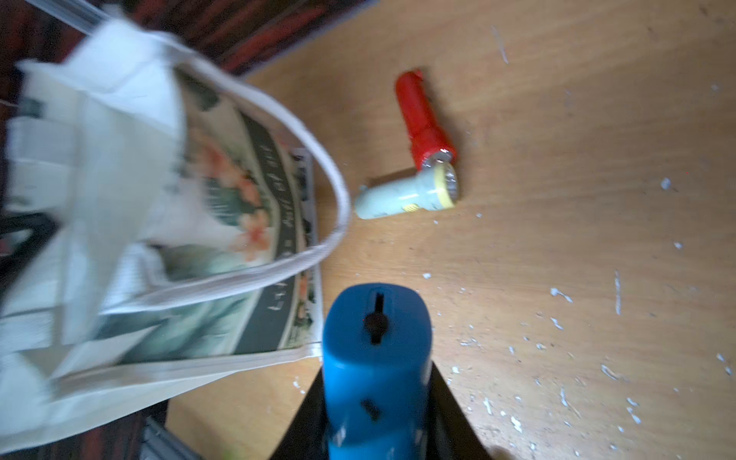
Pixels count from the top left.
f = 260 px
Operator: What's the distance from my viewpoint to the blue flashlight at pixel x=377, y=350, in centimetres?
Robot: 6.7 centimetres.
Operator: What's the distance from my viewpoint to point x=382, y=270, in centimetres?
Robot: 31.6 centimetres.
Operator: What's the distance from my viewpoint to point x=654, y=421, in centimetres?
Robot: 18.4 centimetres.
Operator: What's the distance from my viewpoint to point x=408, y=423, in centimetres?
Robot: 6.9 centimetres.
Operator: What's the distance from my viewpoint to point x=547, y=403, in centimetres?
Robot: 21.6 centimetres.
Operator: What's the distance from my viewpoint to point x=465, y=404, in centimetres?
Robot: 24.7 centimetres.
